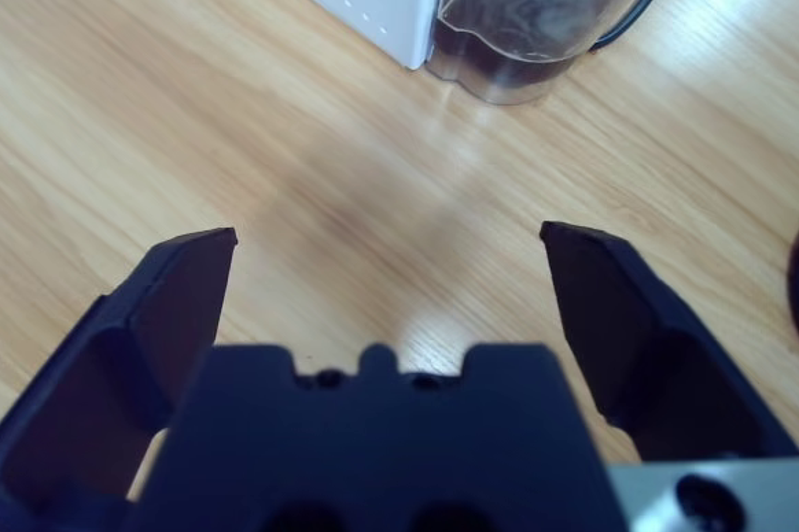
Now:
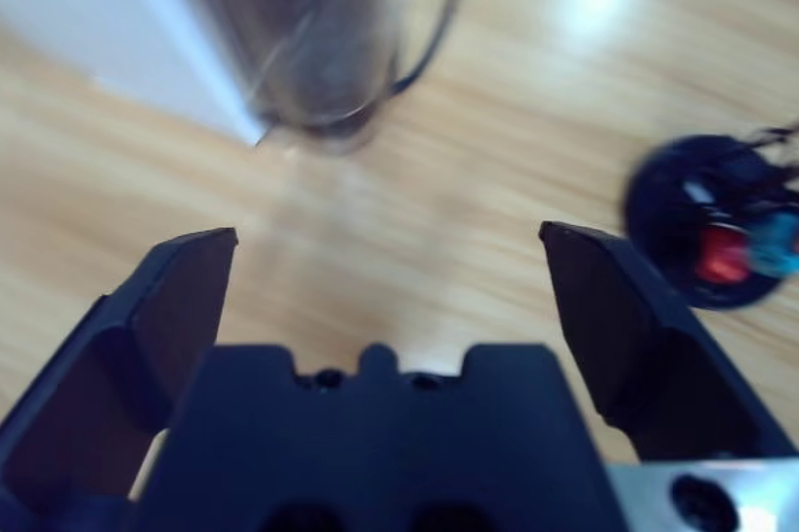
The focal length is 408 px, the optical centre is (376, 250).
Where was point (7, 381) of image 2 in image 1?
[98, 250]
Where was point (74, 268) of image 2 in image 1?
[192, 151]
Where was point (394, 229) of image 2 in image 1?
[538, 201]
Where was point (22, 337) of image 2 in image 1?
[123, 209]
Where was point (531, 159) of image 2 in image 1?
[705, 166]
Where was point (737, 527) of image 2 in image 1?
on the gripper
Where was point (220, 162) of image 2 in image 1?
[369, 78]
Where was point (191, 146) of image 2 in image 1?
[342, 51]
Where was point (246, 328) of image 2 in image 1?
[357, 262]
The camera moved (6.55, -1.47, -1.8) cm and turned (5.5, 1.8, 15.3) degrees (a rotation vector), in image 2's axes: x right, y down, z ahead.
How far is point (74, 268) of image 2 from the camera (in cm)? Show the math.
Match in image 1: (192, 151)
Lens distortion: small
Without the rotation = (192, 151) rotated by (-5.5, -1.8, -15.3) degrees = (164, 243)
Parallax in x = 164 - 74 = 90 px
Pixels from centre = 164 - 376 = -212 px
Depth = (focal length * move right - pixels from centre * move ahead) / parallax = (408 * 6.55 - (-212) * (-1.8)) / 90 = (2672.4 - 381.6) / 90 = 2290.8 / 90 = 25.5 cm
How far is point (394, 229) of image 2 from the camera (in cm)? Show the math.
Match in image 1: (538, 201)
Lens distortion: small
Without the rotation = (538, 201) rotated by (-5.5, -1.8, -15.3) degrees = (509, 202)
Parallax in x = 509 - 394 = 115 px
Pixels from centre = 509 - 376 = 133 px
Depth = (focal length * move right - pixels from centre * move ahead) / parallax = (408 * 6.55 - 133 * (-1.8)) / 115 = (2672.4 - (-239.4)) / 115 = 2911.8 / 115 = 25.3 cm
